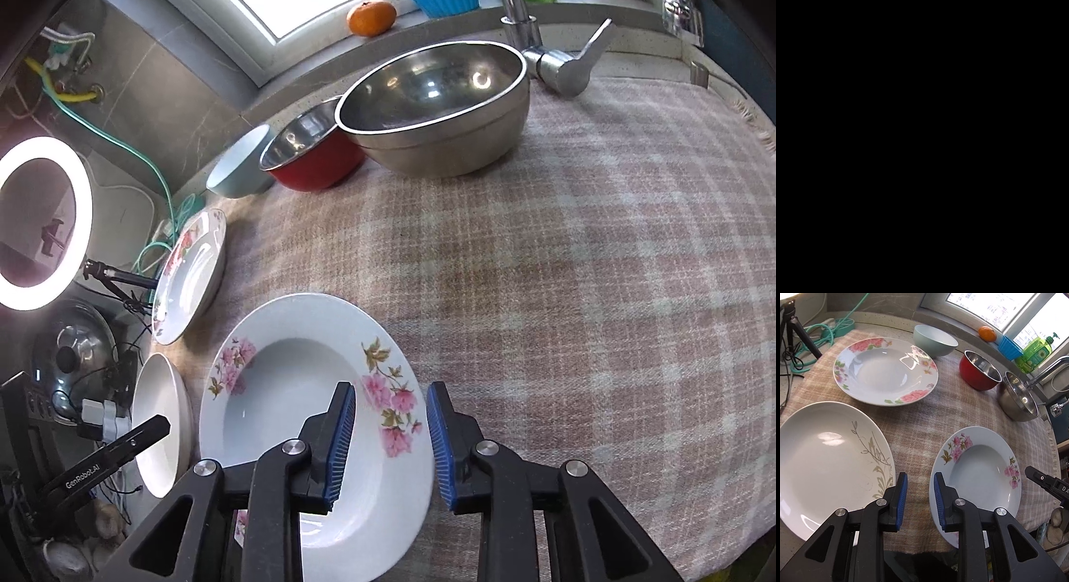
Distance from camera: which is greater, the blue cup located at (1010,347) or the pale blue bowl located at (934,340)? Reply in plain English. The blue cup is further.
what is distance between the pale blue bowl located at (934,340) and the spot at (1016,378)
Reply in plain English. I'd say 26.0 cm.
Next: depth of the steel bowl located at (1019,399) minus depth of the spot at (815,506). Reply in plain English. Estimated 12.5 cm.
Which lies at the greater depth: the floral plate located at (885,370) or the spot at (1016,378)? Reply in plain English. I'd go with the spot at (1016,378).
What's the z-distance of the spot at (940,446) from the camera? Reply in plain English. Depth: 21.1 cm.
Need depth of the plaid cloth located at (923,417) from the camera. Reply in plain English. Roughly 22.0 cm.
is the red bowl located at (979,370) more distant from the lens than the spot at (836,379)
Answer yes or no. yes
